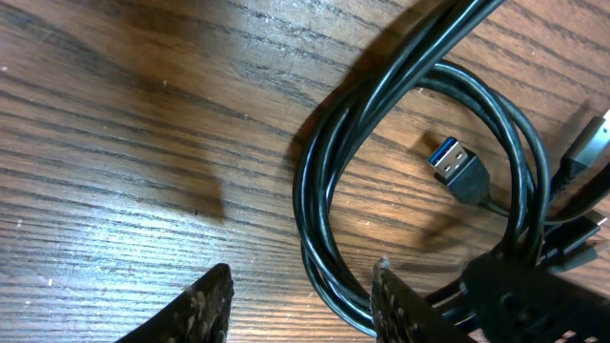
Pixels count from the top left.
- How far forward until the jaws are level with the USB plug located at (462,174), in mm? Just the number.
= 33
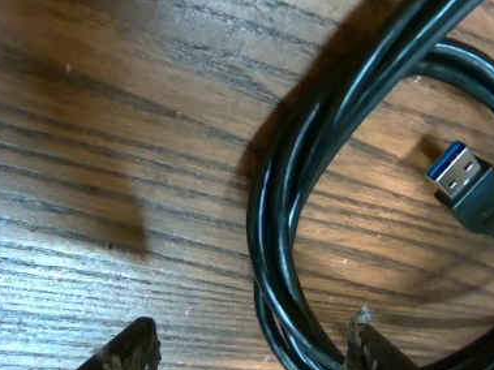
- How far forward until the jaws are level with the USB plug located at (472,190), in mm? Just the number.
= 33
